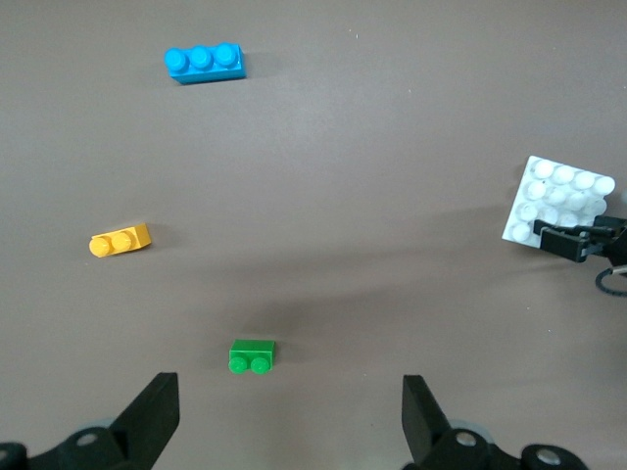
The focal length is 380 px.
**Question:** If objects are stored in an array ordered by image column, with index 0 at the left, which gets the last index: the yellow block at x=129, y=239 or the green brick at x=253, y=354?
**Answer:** The green brick.

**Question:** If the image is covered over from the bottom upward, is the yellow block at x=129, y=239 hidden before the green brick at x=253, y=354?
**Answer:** No.

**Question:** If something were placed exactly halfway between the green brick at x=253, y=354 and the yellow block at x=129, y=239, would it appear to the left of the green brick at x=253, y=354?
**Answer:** Yes.

